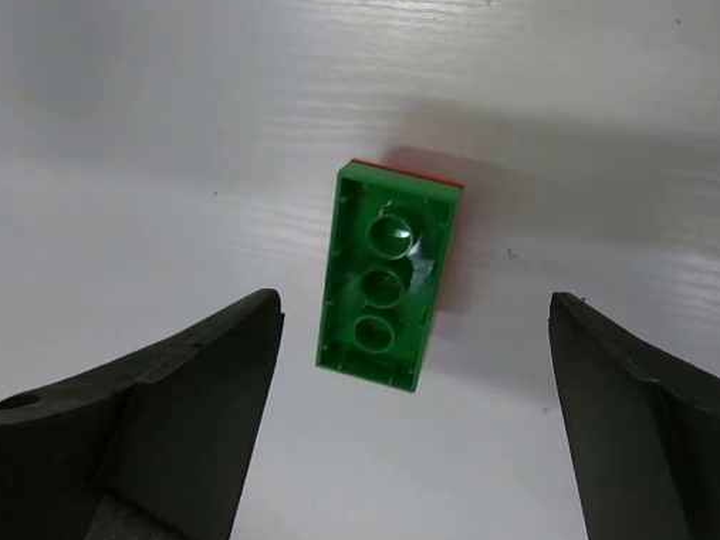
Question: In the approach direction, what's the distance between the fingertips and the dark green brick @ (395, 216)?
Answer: Roughly 0.015 m ahead of the tips.

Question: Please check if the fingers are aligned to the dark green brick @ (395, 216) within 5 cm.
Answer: Yep.

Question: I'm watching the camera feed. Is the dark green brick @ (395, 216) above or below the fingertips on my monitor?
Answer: The dark green brick @ (395, 216) appears above the fingertips in the photo.

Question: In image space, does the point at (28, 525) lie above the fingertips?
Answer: Nope.

